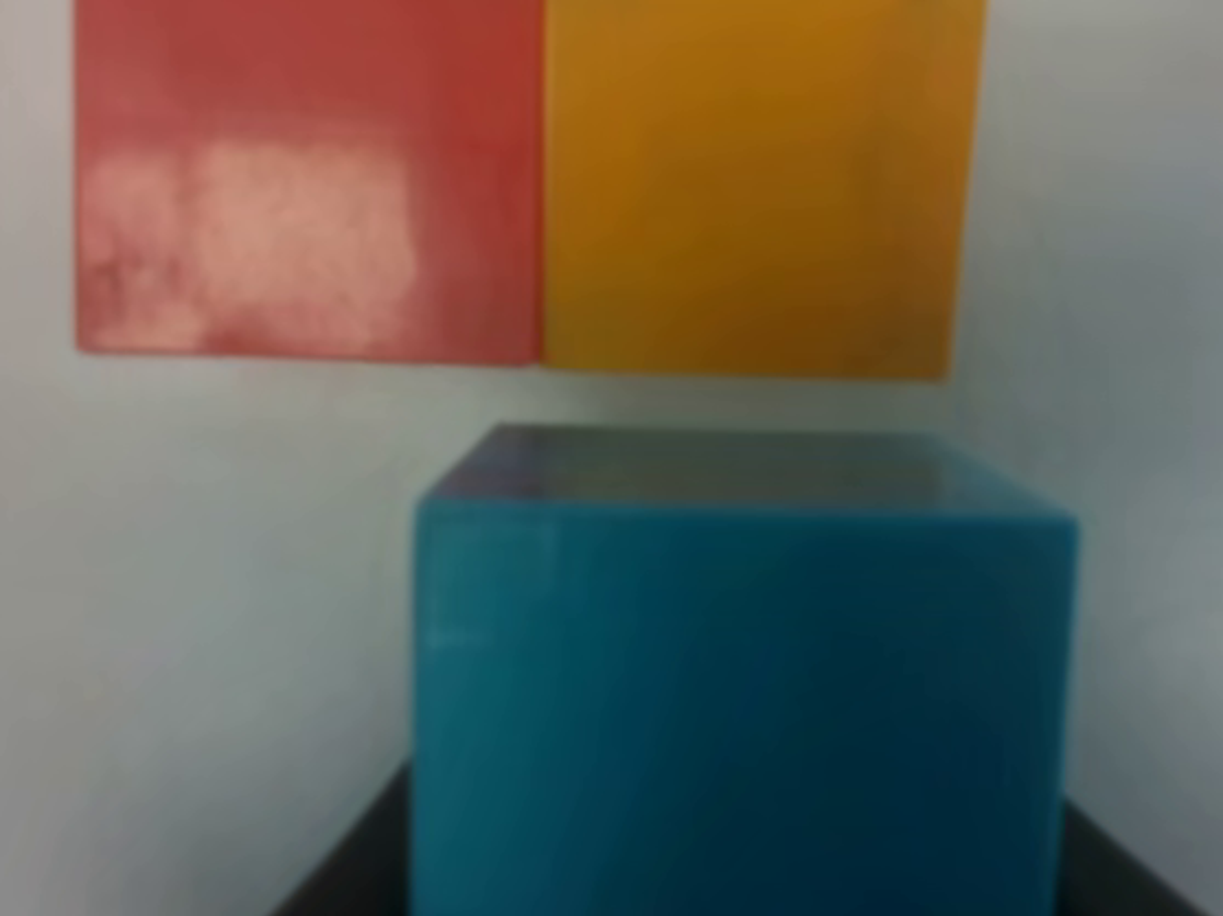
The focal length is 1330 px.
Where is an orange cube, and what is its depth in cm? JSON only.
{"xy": [766, 161], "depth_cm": 12.5}
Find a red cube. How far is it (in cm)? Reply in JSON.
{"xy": [310, 156], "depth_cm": 12.4}
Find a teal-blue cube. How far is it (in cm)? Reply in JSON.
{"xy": [744, 739], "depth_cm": 9.4}
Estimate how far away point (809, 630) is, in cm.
9.3
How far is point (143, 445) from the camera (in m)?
0.16
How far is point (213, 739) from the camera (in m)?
0.17
